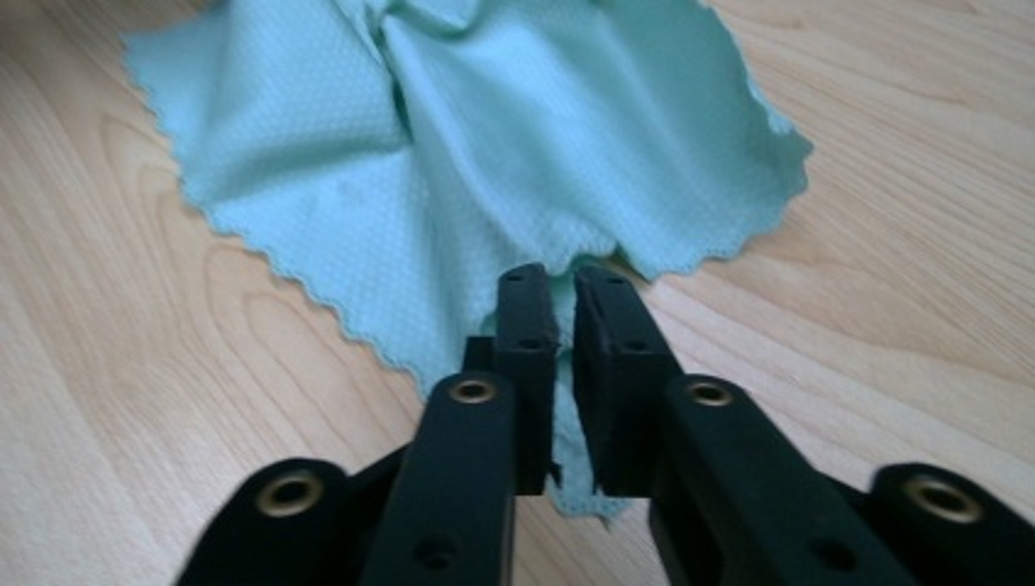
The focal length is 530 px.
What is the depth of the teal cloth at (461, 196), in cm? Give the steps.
Real span ≈ 18.1 cm
Endpoints: (186, 196), (789, 196)
Span in pixels = 789 - 186 = 603 px
Depth = focal length · real span / span in pixels = 530 · 18.1 / 603 = 15.9 cm
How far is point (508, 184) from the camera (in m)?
0.145
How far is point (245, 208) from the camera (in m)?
0.158
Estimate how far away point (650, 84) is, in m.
0.177
